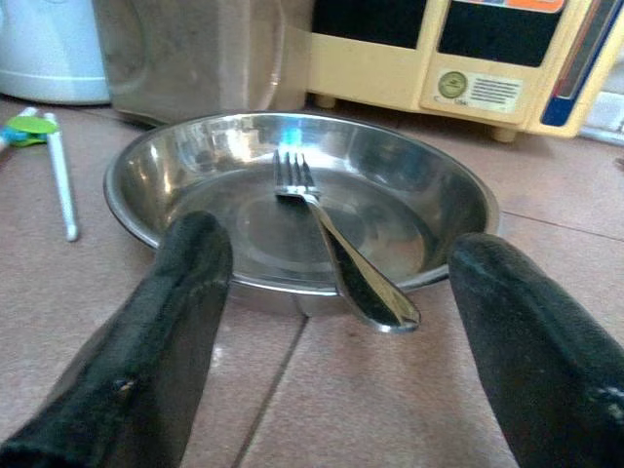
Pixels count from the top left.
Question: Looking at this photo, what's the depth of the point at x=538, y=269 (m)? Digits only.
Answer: 0.079

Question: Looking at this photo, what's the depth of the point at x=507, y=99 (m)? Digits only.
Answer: 0.280

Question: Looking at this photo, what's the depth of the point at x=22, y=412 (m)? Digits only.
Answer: 0.106

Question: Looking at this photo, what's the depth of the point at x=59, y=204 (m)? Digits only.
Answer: 0.187

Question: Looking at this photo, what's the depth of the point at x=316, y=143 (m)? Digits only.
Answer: 0.230

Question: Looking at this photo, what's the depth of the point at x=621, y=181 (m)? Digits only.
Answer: 0.289

